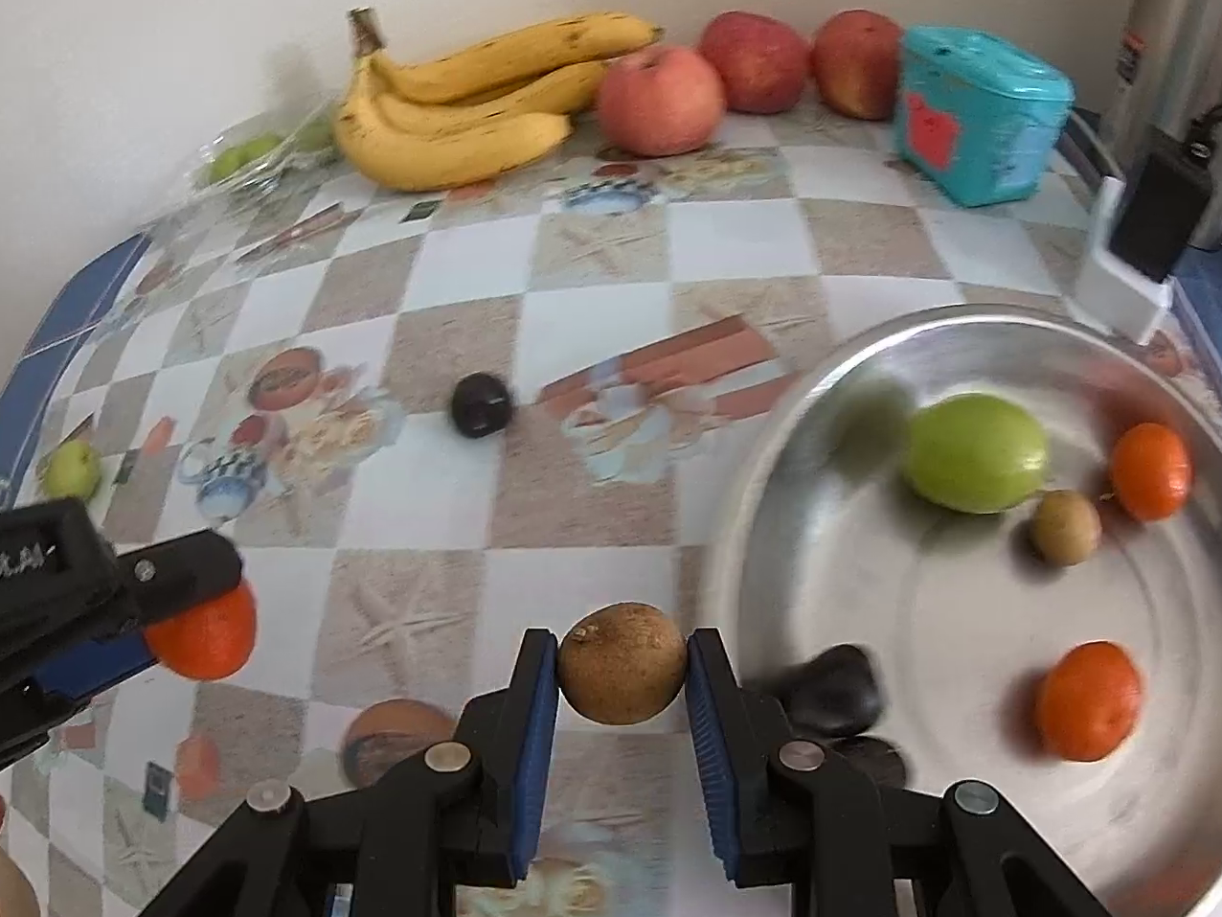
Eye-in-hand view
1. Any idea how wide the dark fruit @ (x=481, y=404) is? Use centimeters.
It measures about 2.6 centimeters.
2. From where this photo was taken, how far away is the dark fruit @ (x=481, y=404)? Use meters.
Roughly 0.212 meters.
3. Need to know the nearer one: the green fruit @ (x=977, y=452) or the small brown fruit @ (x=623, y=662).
The small brown fruit is in front.
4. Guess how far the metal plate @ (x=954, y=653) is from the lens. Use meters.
Roughly 0.160 meters.
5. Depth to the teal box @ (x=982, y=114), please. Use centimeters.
Maybe 19.8 centimeters.
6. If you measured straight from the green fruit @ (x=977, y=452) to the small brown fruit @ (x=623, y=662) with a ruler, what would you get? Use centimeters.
Roughly 12.9 centimeters in a straight line.
